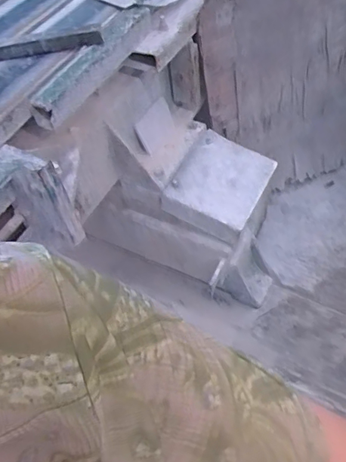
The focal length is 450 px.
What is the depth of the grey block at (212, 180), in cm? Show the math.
Opposite edges: (178, 168), (264, 209)
Physical size ≈ 25.4 cm
Size in the image = sqrt((264 - 178)^2 + (209 - 168)^2) = 95 px
Distance from the camera = focal length * physical size / size in the image = 450 * 25.4 / 95 = 120.3 cm
